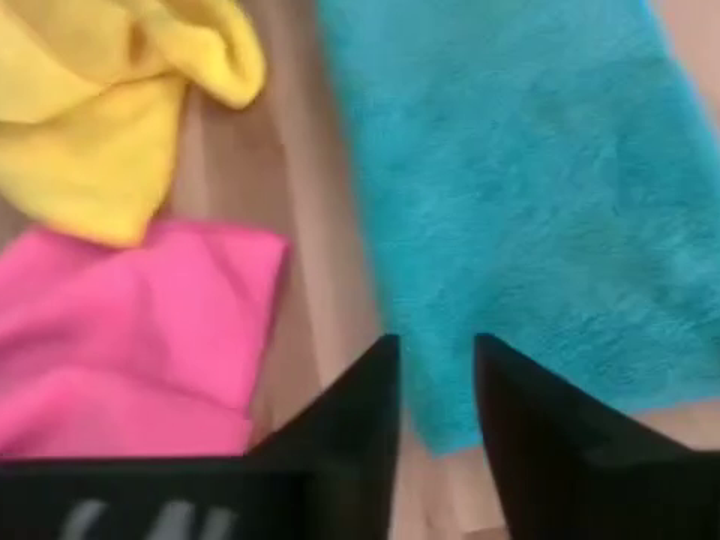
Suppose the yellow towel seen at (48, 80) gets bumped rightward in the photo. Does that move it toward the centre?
yes

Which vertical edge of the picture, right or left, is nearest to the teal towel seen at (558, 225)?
right

